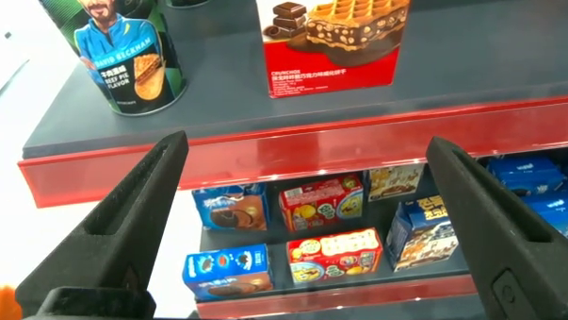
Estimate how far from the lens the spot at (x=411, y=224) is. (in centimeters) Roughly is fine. 42 cm.
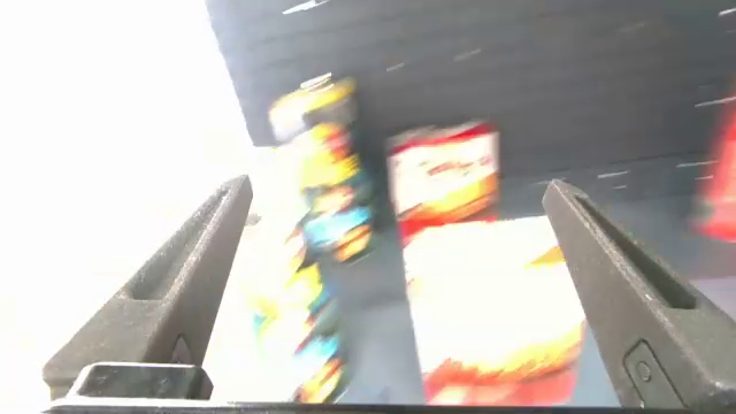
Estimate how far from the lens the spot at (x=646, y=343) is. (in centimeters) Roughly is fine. 8 cm.
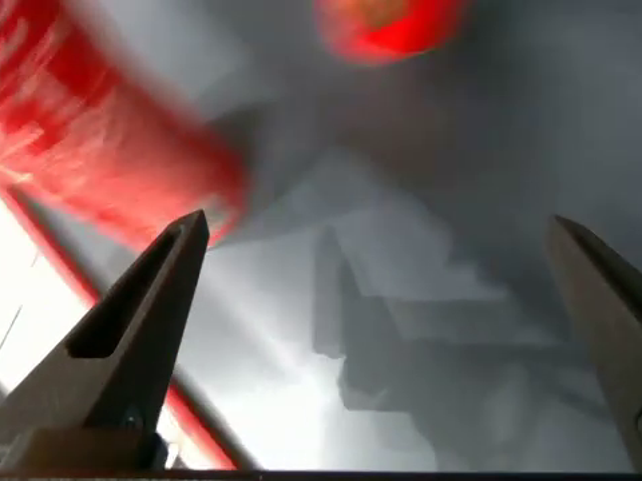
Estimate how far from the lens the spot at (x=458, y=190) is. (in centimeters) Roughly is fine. 24 cm.
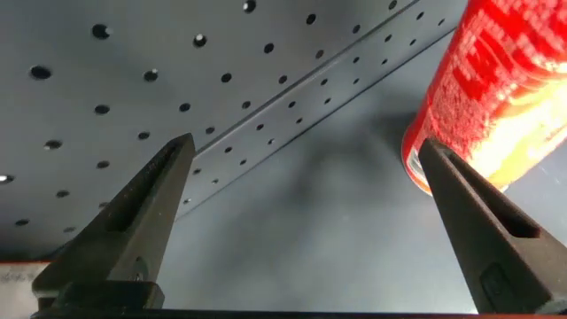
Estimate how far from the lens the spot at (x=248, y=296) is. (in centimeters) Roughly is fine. 18 cm.
